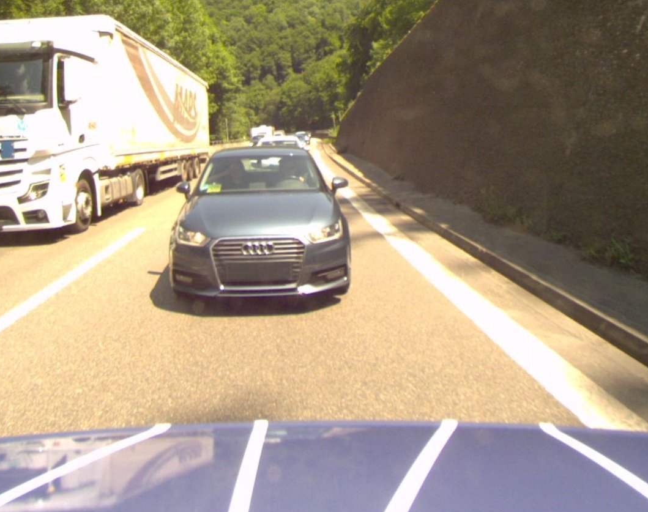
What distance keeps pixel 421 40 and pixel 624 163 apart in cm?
1229

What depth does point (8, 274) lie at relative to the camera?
23.1 feet

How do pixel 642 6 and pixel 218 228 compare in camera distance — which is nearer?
pixel 218 228

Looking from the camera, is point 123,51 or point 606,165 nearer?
point 606,165

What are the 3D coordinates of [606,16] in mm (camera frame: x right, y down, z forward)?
(3269, -2805, 6487)

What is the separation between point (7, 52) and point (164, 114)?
23.5 feet

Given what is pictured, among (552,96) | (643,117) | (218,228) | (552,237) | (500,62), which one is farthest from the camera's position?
(500,62)

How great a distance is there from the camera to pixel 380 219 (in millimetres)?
10747

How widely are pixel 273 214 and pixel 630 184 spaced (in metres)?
3.45

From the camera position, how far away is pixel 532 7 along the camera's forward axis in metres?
8.64

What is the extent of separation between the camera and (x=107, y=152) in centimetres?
1028

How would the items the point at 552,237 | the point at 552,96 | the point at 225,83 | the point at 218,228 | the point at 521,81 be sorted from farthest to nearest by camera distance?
the point at 225,83 > the point at 521,81 > the point at 552,96 > the point at 552,237 > the point at 218,228

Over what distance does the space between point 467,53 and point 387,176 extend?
6424mm

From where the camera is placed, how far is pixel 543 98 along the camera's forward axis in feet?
25.6

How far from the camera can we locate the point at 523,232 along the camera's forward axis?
7.32 meters

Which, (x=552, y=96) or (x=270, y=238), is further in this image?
(x=552, y=96)

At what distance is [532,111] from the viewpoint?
8052 mm

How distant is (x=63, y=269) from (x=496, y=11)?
878 cm

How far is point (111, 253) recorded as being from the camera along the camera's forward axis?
8.19 metres

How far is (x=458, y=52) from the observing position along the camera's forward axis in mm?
12184

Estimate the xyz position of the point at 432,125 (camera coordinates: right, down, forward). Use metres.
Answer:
(2.50, -3.13, 13.23)

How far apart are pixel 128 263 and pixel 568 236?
17.9 feet

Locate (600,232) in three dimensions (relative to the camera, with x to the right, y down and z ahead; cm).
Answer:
(271, -29, 598)
